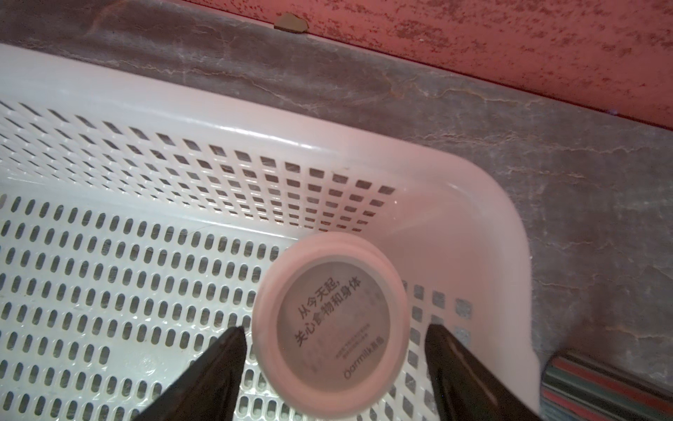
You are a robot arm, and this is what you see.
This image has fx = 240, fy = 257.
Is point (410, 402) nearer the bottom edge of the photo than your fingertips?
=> Yes.
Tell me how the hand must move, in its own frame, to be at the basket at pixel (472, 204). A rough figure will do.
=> The three-part move needed to put the fingertips on the basket at pixel (472, 204) is 54 millimeters to the right, 47 millimeters up and 21 millimeters forward.
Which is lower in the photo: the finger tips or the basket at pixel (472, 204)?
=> The finger tips are lower in the photo.
